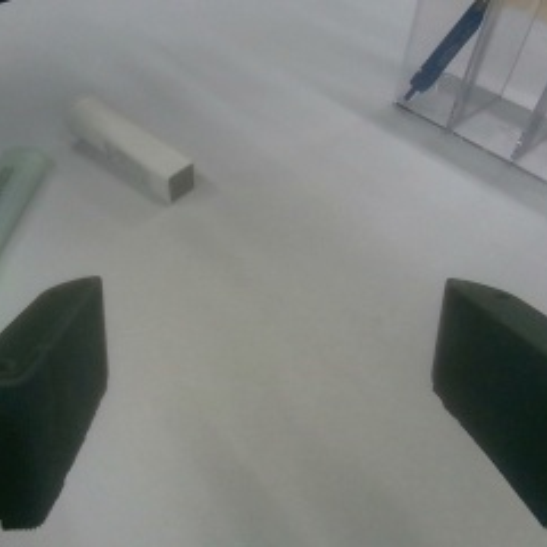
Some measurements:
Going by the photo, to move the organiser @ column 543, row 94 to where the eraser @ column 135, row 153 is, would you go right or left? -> left
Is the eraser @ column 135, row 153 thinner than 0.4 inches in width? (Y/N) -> N
